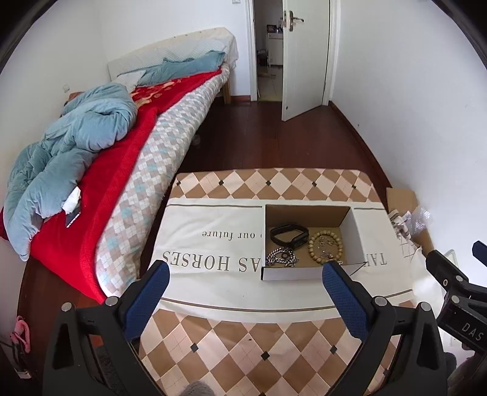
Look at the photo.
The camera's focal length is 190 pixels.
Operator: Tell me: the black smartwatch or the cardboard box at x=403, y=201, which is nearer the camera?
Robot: The black smartwatch
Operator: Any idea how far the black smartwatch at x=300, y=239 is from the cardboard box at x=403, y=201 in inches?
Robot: 29.9 inches
